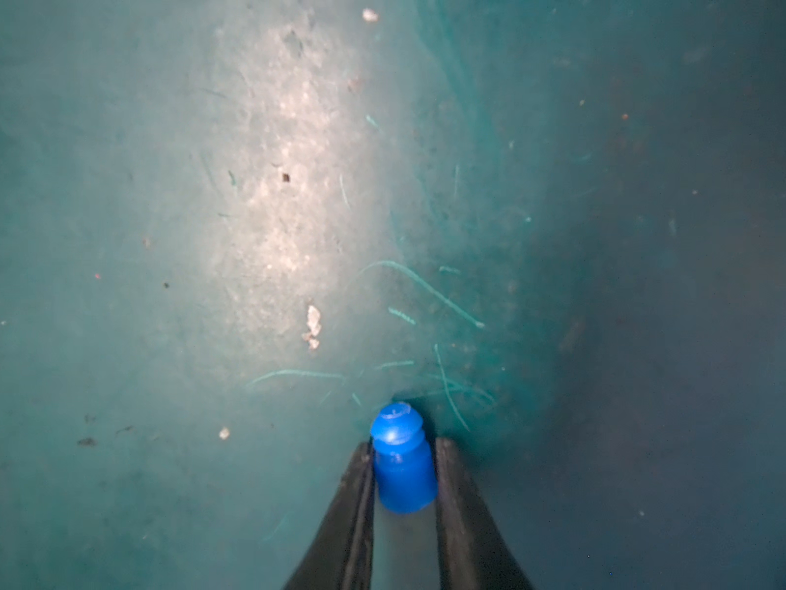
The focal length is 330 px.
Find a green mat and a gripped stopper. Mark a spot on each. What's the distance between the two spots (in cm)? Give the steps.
Green mat: pixel (181, 230), depth ≈ 9.5 cm
Gripped stopper: pixel (403, 474), depth ≈ 8.5 cm
Difference across the image ≈ 8.7 cm
Depth difference = 9.5 - 8.5 = 1.0 cm
Straight-line distance = sqrt(difference across the image^2 + depth difference^2) = sqrt(8.7^2 + 1.0^2) = 8.8 cm
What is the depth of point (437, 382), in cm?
9.4
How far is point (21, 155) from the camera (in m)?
0.096
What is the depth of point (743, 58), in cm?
8.1
